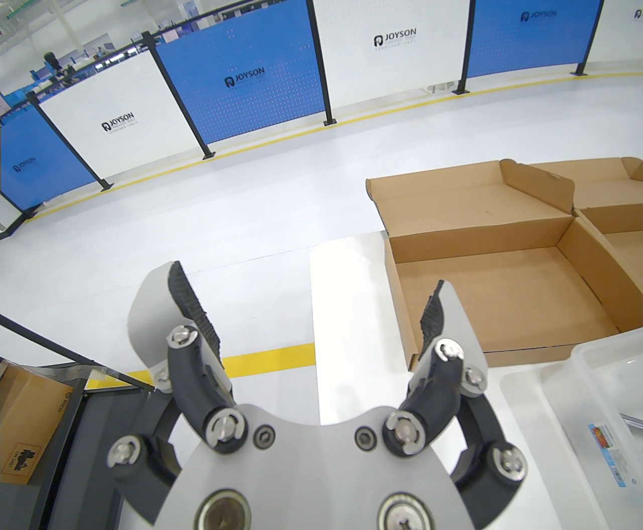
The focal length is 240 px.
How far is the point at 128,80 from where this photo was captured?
7.309 feet

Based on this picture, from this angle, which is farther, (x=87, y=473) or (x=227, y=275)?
(x=227, y=275)

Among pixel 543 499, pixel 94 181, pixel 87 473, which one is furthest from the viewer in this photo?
pixel 94 181

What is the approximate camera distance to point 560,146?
156.7 cm

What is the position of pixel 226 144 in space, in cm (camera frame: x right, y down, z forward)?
(-106.8, -157.7, 293.2)

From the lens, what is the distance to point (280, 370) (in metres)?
1.074

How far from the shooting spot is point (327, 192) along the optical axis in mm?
1854

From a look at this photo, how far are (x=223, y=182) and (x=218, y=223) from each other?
68.3 cm

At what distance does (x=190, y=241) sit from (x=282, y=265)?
83.6 cm

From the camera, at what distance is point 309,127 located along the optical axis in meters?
2.778

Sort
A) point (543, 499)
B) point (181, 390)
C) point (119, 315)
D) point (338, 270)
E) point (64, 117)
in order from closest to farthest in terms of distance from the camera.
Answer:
point (181, 390), point (543, 499), point (338, 270), point (119, 315), point (64, 117)

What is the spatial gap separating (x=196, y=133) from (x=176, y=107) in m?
0.307

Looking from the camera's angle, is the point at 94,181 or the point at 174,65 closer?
the point at 174,65

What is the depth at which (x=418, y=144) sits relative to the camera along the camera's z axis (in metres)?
1.993

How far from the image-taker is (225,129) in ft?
9.024

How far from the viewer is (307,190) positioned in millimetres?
1943

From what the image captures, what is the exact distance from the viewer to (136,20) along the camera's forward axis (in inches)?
95.57

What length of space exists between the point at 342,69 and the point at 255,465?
305.3 centimetres

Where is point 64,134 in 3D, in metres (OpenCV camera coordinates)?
(-2.713, -1.496, 2.381)

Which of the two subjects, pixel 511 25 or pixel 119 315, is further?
pixel 511 25

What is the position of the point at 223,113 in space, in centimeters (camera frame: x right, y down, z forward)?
(-100.3, -177.2, 262.1)

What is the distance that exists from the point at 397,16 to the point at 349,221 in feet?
6.736

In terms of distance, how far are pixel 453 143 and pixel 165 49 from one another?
2796 millimetres
